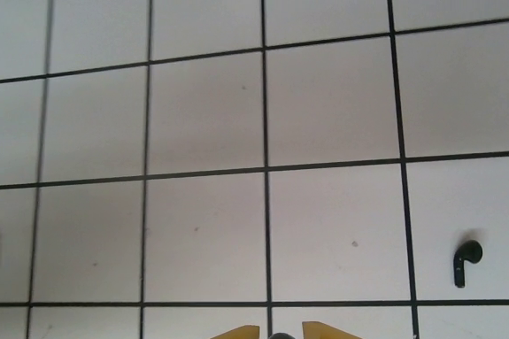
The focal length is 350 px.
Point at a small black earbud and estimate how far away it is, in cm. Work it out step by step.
Position in the image: (469, 251)
Opposite edges: (454, 278), (477, 241)
Size in pixels = √((477 − 454)² + (278 − 241)²) = 44 px
Physical size ≈ 2.8 cm
Depth = focal length × physical size ÷ size in pixels = 350 × 2.8 ÷ 44 = 22.3 cm
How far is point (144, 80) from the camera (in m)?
0.294
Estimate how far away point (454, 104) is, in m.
0.250
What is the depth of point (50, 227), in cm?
29.0
